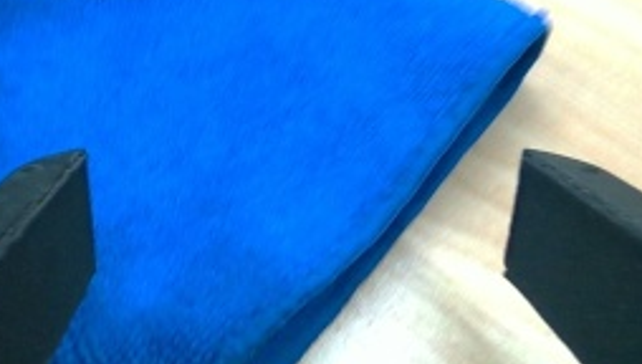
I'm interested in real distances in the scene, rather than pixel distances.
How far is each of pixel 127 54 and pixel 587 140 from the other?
0.13m

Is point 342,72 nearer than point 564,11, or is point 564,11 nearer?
point 342,72

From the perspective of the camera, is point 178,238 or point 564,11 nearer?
point 178,238

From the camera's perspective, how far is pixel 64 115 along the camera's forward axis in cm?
14.4

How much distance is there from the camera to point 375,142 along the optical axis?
13.2 centimetres

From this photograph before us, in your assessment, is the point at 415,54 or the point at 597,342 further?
the point at 415,54

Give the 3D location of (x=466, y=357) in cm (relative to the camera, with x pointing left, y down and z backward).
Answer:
(-3.1, 3.8, -12.7)

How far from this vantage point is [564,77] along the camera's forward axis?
0.17 meters

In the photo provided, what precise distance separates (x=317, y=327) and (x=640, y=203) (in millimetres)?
71

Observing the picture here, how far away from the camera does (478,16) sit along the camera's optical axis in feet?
0.46

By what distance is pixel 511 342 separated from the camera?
129 millimetres

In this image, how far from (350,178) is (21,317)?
3.14 inches

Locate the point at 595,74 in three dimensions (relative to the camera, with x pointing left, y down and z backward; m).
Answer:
(-0.078, -0.031, -0.166)

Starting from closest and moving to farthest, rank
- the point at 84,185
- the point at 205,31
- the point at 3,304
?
the point at 3,304 → the point at 84,185 → the point at 205,31

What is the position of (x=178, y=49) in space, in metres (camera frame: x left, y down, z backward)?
(0.041, -0.038, -0.152)

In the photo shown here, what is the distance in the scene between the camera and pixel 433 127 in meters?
0.13

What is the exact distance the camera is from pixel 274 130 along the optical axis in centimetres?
13.8

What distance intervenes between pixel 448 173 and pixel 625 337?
0.08 metres

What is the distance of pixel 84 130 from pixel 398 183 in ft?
0.27

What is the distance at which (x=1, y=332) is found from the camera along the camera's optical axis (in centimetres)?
6.0

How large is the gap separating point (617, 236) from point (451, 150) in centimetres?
7.5

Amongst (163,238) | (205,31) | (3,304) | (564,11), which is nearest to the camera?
(3,304)

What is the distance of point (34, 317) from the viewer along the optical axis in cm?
6.9
